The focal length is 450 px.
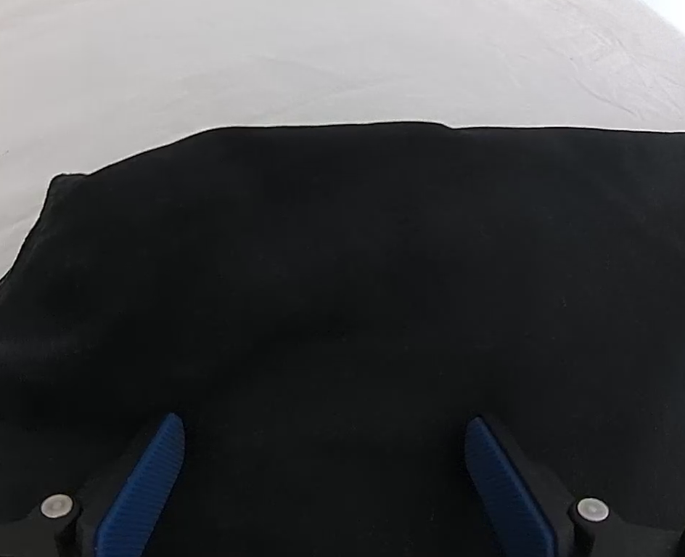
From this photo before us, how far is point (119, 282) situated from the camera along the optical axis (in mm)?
139

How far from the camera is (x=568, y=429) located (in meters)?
0.139

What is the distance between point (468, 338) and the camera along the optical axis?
0.498 ft

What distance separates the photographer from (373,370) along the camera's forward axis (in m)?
0.143

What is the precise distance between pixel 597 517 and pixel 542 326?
95 mm

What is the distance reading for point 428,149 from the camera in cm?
19.1

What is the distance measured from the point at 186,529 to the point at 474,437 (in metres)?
0.090

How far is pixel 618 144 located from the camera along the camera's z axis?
224 millimetres

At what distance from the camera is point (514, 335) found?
0.154 metres

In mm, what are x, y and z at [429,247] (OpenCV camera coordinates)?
(33, -11, 166)

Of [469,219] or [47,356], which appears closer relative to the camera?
[47,356]

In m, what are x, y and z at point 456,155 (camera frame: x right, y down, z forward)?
(0.052, -0.055, 0.192)

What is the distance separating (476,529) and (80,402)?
0.429 ft

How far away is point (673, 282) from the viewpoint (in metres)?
0.180

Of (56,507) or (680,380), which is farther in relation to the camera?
(680,380)

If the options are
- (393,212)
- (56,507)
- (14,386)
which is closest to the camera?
(56,507)

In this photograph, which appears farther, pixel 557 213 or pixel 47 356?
pixel 557 213

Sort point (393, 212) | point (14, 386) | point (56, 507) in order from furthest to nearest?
point (393, 212)
point (14, 386)
point (56, 507)

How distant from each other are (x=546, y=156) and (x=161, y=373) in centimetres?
20.0

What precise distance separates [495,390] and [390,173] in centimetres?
9.5

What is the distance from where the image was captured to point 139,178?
160mm

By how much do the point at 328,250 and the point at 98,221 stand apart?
8.7cm

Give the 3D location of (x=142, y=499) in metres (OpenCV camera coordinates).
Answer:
(-0.048, 0.053, 0.090)
